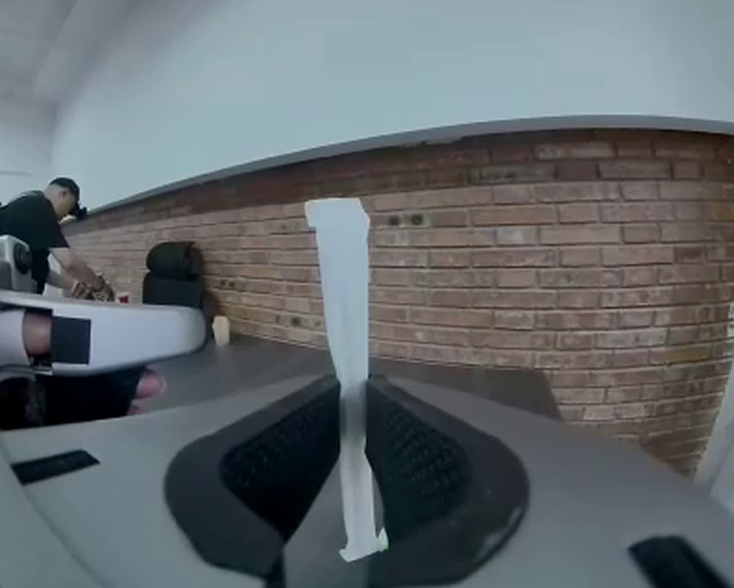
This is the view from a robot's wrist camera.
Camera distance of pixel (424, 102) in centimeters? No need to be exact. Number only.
58
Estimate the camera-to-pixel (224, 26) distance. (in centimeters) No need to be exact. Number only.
75
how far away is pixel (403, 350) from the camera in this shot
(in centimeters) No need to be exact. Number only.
87
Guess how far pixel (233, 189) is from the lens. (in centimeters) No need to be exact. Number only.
102
